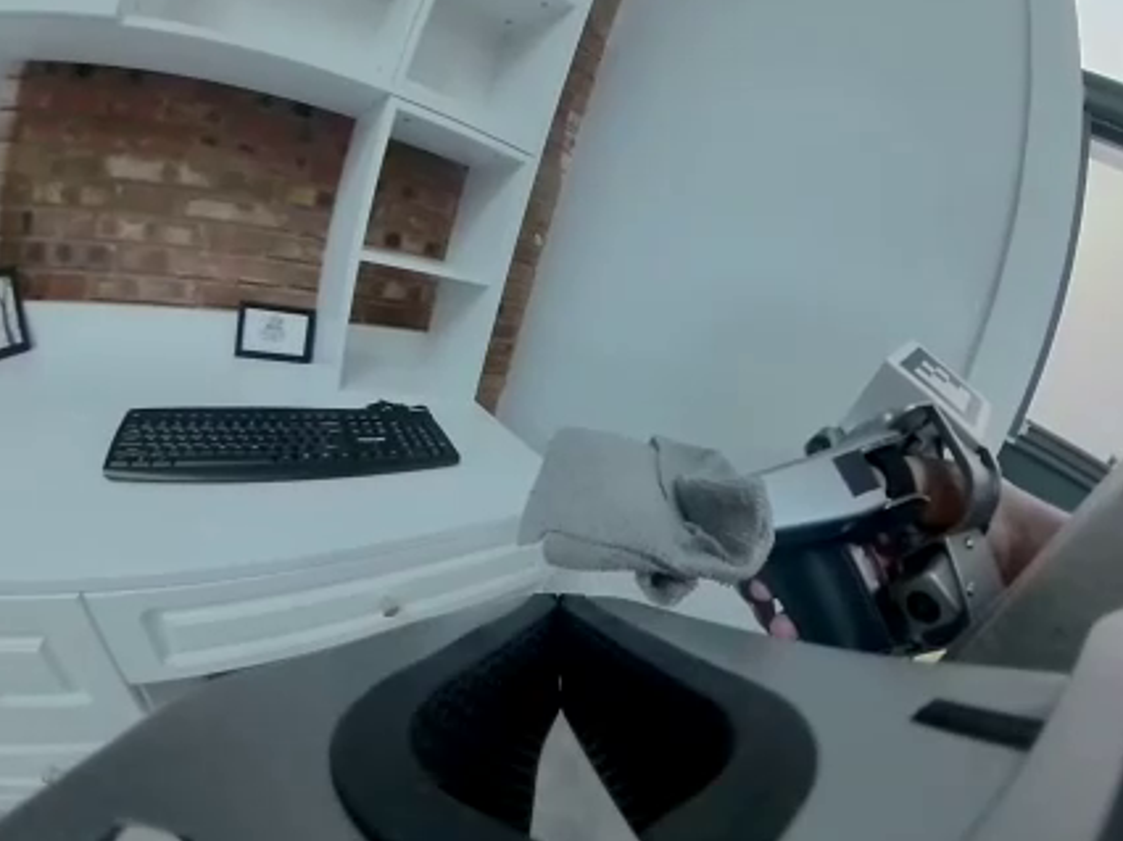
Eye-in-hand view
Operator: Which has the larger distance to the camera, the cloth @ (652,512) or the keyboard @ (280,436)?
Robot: The keyboard lies farther out.
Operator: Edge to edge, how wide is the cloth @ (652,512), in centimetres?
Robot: Around 8.9 centimetres, I'd say.
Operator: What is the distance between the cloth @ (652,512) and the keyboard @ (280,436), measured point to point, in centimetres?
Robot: About 50.1 centimetres, straight-line.
